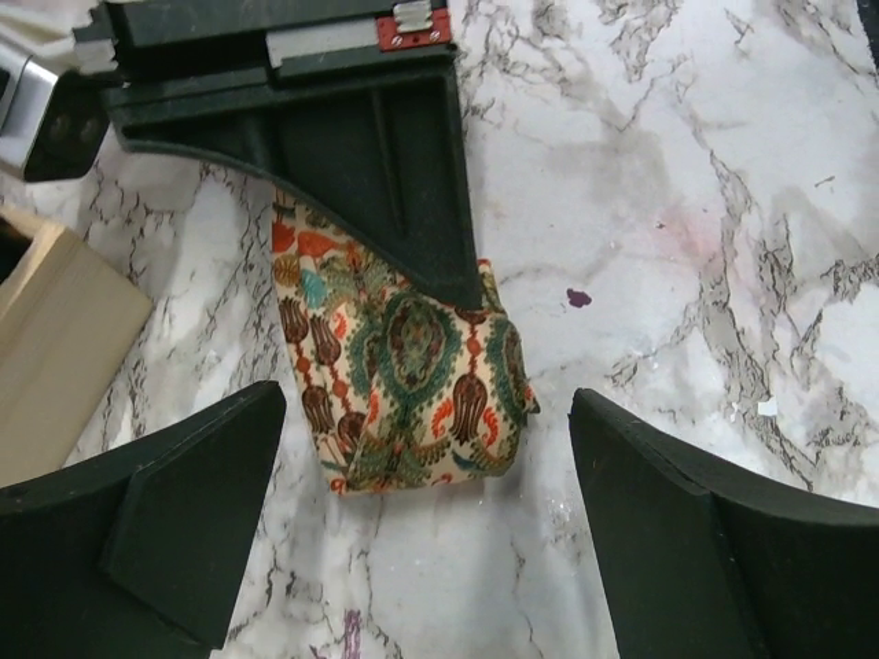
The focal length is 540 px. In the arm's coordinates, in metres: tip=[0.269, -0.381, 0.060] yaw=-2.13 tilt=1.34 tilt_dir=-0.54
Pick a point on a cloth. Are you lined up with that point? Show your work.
Cloth: pixel (416, 391)
Going straight down, the gripper lands at: (423, 414)
Error right in the image ~ -0.002 m
Error up in the image ~ 0.007 m
Image right, in the arm's axes = (cos(yaw), sin(yaw)) = (cos(-2.13), sin(-2.13)) = (-0.531, -0.848)
Image up, in the arm's axes = (-sin(yaw), cos(yaw)) = (0.848, -0.531)
Move = error right * image right + error up * image up = -0.002 * (-0.531, -0.848) + 0.007 * (0.848, -0.531) = (0.007, -0.002) m
Goal = tip + move = (0.269, -0.381) + (0.007, -0.002) = (0.276, -0.383) m
Distance to move = sqrt(0.007**2 + (-0.002)**2) = 0.007 m
Lined up (within 0.02 m)? 0.007 < 0.02, so yes
